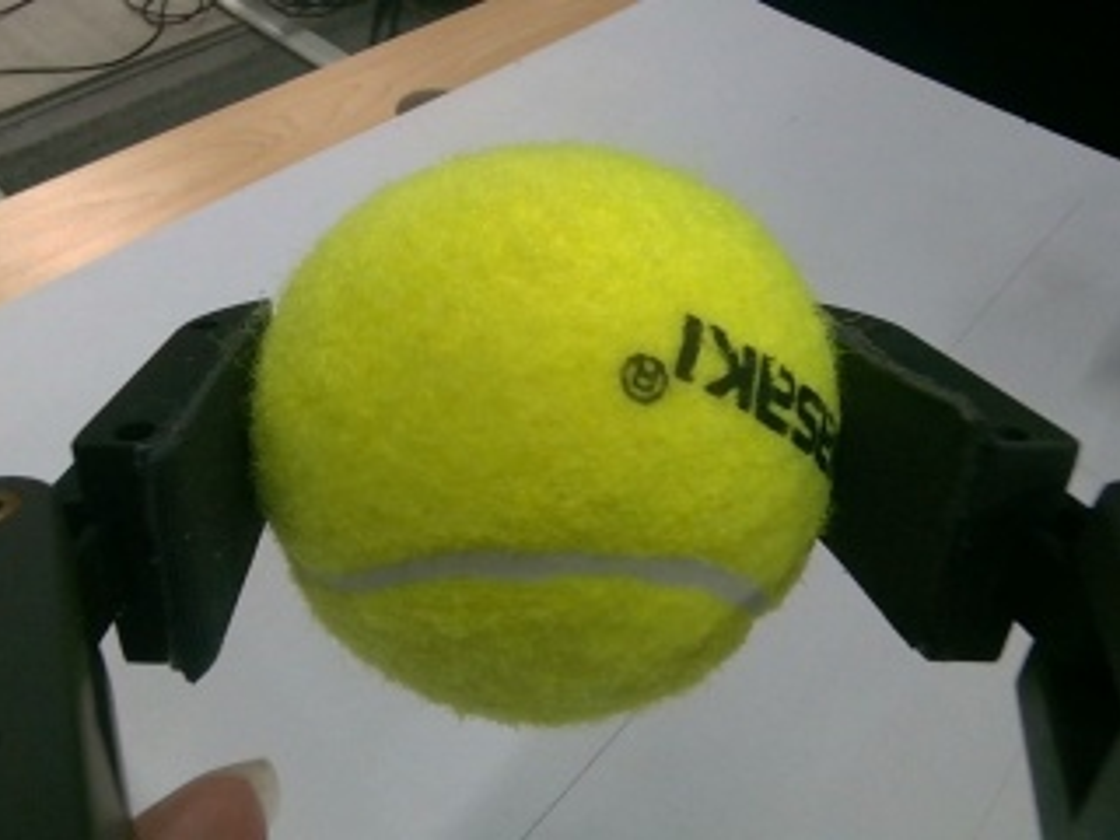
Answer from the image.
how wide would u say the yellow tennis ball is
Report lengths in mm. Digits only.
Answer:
69
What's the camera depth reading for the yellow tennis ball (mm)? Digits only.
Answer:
75
